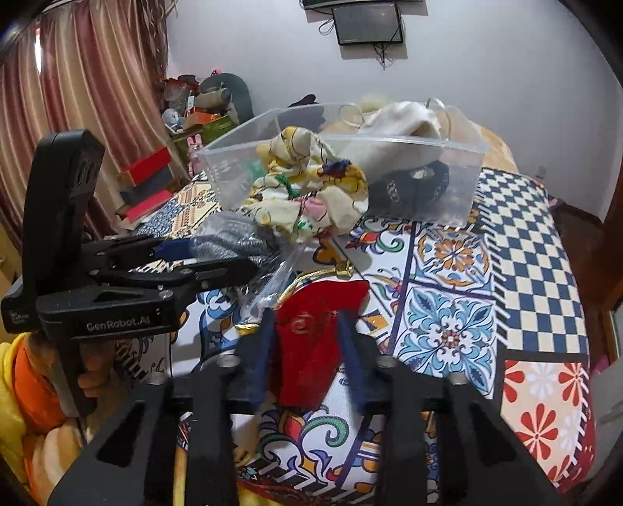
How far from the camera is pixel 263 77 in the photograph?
54.87 inches

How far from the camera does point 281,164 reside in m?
0.16

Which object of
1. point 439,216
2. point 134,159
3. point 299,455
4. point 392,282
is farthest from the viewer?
point 134,159

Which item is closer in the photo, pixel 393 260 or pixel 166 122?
pixel 393 260

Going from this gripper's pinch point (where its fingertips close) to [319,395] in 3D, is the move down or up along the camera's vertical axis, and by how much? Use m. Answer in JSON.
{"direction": "down", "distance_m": 0.030}

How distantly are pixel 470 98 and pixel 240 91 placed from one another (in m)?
1.58

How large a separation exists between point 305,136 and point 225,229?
83mm

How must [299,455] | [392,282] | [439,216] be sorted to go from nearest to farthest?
[299,455] < [392,282] < [439,216]

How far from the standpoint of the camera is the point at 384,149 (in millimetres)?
147

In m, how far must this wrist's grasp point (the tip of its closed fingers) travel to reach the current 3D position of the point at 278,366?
0.03

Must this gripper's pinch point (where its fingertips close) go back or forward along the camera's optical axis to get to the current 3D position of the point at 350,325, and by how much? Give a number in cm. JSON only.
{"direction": "back", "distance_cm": 2.9}

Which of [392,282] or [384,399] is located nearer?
[384,399]

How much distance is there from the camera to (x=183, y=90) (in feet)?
4.71

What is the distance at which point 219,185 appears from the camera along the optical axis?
0.779ft

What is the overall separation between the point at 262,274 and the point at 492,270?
16.7 cm

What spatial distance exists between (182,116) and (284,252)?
2.01 metres

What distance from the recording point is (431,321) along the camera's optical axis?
0.403 ft

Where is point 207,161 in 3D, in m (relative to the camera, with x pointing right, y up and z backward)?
(-0.096, 0.096, -0.214)

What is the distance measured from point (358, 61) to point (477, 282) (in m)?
1.61

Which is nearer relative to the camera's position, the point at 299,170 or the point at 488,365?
the point at 488,365

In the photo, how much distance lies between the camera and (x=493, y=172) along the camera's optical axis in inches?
8.60

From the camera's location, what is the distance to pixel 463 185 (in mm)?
139

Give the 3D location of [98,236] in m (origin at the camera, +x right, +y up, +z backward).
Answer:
(-1.417, 0.148, -1.209)

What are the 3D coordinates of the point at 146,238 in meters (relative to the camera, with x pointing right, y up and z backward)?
(-0.135, 0.017, -0.174)

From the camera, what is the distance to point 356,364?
0.256 feet

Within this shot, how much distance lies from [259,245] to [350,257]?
0.07 metres

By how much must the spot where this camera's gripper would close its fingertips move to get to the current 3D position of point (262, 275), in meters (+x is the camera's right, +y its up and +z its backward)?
(-0.030, 0.025, -0.034)
